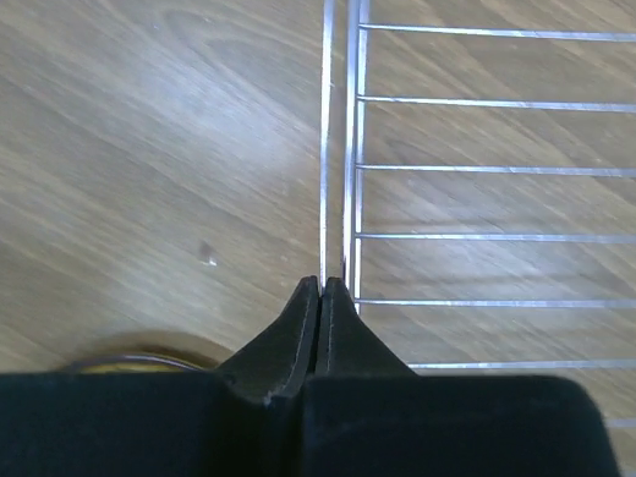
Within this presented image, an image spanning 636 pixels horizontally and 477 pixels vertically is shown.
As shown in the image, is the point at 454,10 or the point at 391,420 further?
the point at 454,10

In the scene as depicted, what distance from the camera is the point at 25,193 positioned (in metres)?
0.23

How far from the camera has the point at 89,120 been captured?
0.748 ft

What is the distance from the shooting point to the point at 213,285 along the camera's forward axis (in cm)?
24.0

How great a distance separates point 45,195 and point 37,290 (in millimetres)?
47

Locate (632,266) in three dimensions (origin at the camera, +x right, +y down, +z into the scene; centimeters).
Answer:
(16.6, 1.5, 24.3)

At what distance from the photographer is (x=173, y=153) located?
0.23 m

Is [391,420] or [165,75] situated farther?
[165,75]

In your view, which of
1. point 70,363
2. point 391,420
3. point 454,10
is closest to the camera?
point 391,420

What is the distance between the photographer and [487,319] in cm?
24.5

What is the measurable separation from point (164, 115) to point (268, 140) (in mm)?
50

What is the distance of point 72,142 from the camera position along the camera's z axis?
0.753 ft

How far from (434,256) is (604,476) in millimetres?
214

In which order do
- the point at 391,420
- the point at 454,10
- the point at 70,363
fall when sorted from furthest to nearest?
the point at 70,363, the point at 454,10, the point at 391,420

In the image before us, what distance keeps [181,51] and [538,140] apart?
0.585 feet

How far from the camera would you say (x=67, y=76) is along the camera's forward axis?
22.5 centimetres

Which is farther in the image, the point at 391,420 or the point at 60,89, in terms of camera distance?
the point at 60,89

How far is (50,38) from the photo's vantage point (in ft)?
0.73

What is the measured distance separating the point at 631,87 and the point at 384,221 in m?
0.14

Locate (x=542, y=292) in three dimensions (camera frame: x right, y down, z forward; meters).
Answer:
(0.117, 0.028, 0.244)

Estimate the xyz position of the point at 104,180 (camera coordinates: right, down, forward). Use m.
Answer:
(-0.101, -0.028, 0.232)

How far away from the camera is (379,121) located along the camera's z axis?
0.23 m

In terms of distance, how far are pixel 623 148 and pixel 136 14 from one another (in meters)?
0.25
